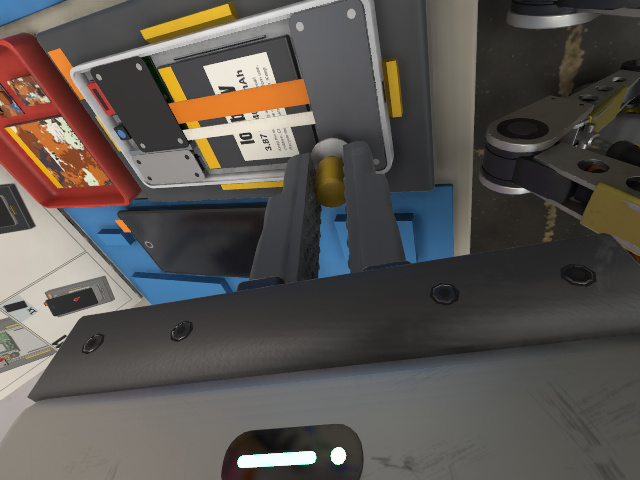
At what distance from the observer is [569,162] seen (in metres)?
0.48

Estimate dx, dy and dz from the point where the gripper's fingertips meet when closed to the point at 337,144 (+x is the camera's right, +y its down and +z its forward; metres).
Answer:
(0.003, -0.011, 0.002)

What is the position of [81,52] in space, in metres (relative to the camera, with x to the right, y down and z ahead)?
(-0.126, -0.099, 0.181)

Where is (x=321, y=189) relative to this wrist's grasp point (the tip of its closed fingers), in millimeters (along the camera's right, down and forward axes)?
(-4, 11, -15)

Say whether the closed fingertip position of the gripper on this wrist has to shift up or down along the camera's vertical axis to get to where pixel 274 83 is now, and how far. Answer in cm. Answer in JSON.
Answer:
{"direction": "up", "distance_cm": 4.0}

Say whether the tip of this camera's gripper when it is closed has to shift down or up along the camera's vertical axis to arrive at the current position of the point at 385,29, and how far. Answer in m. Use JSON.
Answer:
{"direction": "up", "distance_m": 0.050}

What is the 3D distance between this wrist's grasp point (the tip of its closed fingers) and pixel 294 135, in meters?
0.04

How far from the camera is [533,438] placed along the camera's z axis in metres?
0.04

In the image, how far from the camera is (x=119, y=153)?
0.740ft

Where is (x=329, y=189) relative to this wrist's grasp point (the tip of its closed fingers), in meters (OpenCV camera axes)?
(-0.001, 0.011, -0.016)

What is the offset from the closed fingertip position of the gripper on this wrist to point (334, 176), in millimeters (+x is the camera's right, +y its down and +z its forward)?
(1, 7, -17)

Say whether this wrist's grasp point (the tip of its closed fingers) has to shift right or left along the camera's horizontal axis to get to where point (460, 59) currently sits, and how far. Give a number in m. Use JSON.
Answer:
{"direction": "right", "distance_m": 0.057}

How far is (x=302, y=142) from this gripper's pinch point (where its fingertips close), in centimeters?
3.2

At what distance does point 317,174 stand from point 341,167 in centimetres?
1.0

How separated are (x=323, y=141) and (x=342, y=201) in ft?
0.11

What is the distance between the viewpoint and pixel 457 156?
18.2 cm

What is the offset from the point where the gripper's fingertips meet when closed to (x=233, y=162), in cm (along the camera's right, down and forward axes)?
(-5.4, -1.3, 4.5)

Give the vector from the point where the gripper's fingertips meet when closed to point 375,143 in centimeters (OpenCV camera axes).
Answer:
(2.1, -1.3, 0.9)

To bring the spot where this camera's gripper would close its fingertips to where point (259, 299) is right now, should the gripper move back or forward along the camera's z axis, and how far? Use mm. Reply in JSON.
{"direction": "back", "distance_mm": 80}
